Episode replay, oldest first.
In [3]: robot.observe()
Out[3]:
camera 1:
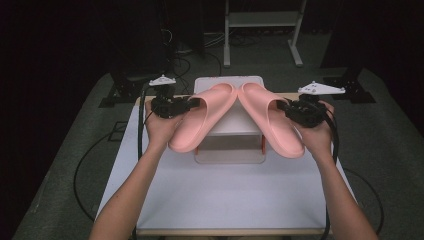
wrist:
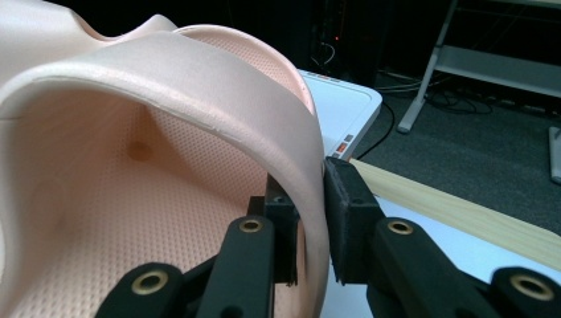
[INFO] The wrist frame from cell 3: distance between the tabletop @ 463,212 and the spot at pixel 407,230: 0.42 m.
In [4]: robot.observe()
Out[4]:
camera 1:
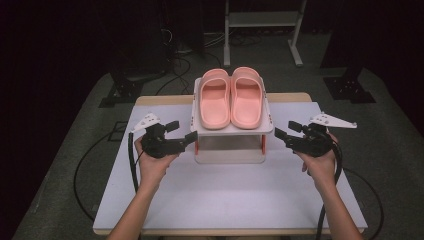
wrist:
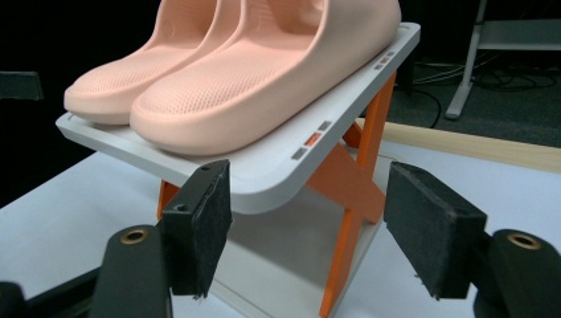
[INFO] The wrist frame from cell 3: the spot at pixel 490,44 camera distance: 1.64 m.
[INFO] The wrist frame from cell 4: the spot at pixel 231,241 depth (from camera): 0.32 m.
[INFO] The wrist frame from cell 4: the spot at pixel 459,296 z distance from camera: 0.07 m.
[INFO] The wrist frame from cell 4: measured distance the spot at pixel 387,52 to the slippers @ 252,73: 0.12 m.
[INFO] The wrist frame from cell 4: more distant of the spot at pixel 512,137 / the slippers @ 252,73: The spot at pixel 512,137.
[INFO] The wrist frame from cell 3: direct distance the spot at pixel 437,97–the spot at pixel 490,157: 0.62 m.
